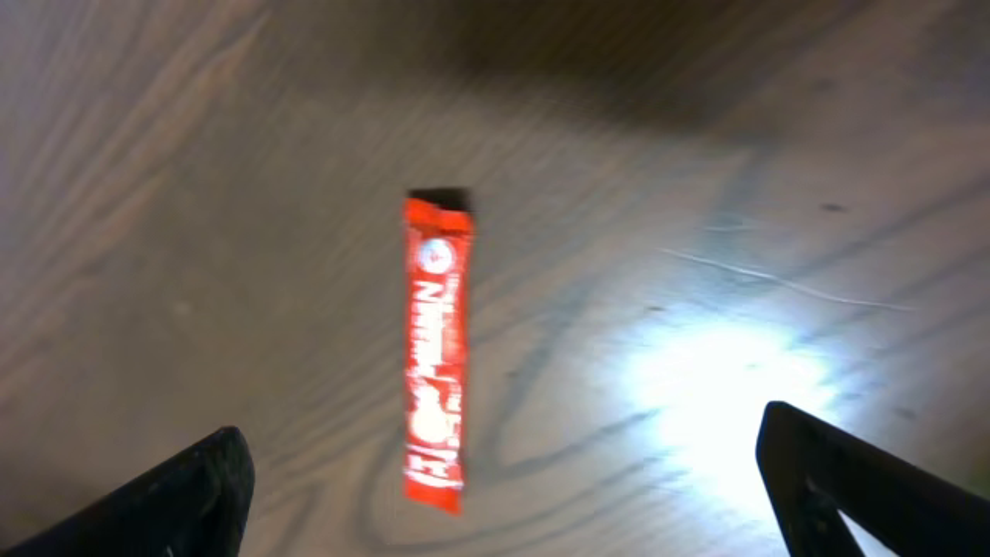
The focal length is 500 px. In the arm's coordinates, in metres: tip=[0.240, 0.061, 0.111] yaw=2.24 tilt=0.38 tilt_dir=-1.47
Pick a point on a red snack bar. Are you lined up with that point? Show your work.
Red snack bar: pixel (438, 226)
Spot straight below the gripper: (586, 296)
Gap right in the image ≈ -0.062 m
Gap up in the image ≈ 0.028 m
Image right, in the arm's axes = (cos(yaw), sin(yaw)) = (cos(2.24), sin(2.24)) = (-0.620, 0.784)
Image up, in the arm's axes = (-sin(yaw), cos(yaw)) = (-0.784, -0.620)
Move = gap right × image right + gap up × image up = -0.062 × (-0.620, 0.784) + 0.028 × (-0.784, -0.620) = (0.016, -0.066) m
Goal = tip + move = (0.240, 0.061) + (0.016, -0.066) = (0.256, -0.005) m
Length of the move = √(0.016² + (-0.066)²) = 0.068 m
Lined up (within 0.02 m)? 0.068 ≥ 0.02, so no
